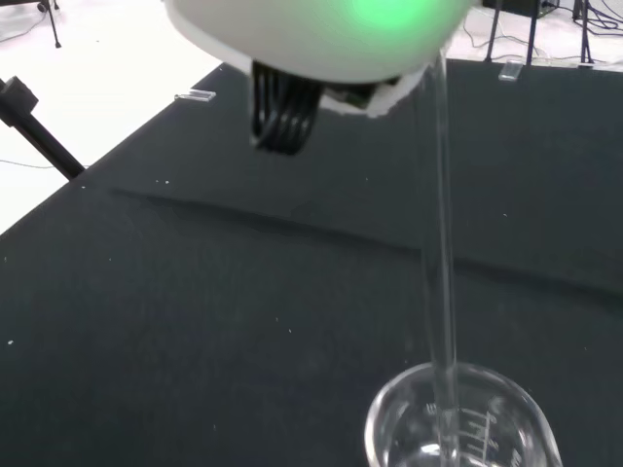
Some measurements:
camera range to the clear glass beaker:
24.5 cm.
